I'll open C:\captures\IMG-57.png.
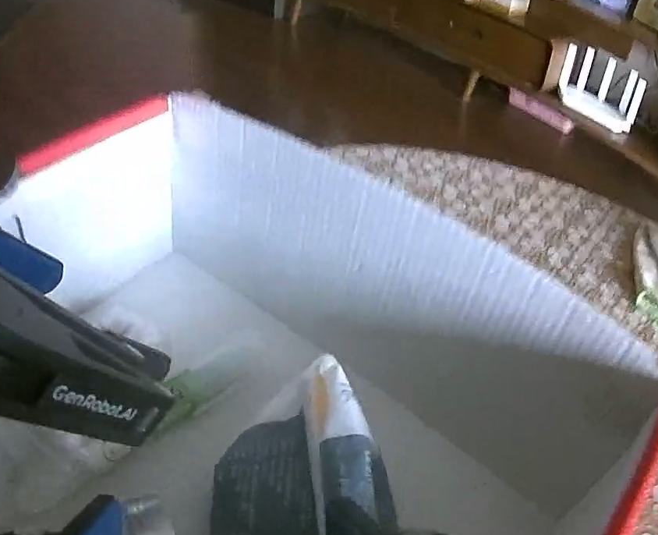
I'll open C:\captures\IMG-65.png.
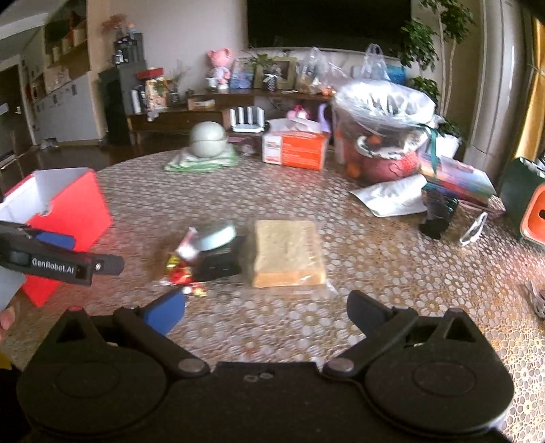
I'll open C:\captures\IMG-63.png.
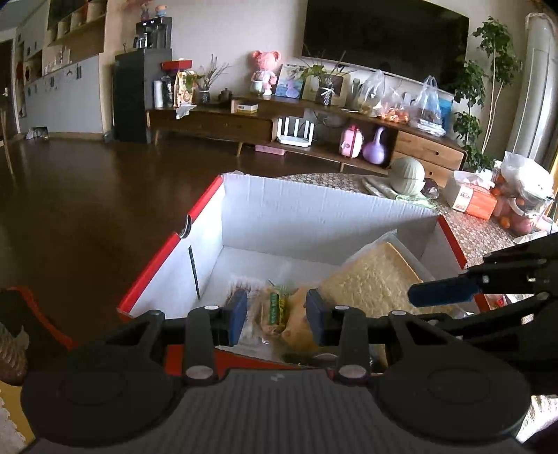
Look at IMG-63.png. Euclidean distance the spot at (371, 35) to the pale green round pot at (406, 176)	153cm.
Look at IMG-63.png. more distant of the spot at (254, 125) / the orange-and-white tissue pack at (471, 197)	The spot at (254, 125).
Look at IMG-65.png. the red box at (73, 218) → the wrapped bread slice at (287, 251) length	32cm.
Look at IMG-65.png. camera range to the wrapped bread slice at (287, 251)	30cm.
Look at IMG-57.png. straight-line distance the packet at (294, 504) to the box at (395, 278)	11cm.
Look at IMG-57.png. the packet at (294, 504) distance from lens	20cm.
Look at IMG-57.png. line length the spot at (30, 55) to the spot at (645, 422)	237cm.
